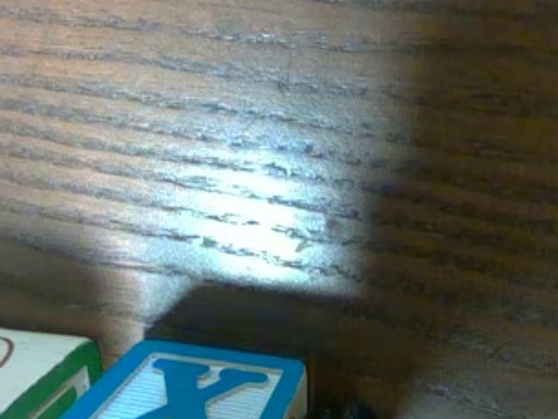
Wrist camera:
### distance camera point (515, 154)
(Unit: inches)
3.0 in

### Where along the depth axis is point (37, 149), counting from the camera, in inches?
3.8 in

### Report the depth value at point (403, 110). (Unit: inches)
3.1 in

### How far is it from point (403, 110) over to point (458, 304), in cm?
2.9 cm

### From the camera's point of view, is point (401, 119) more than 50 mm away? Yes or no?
yes

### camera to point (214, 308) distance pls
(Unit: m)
0.096 m

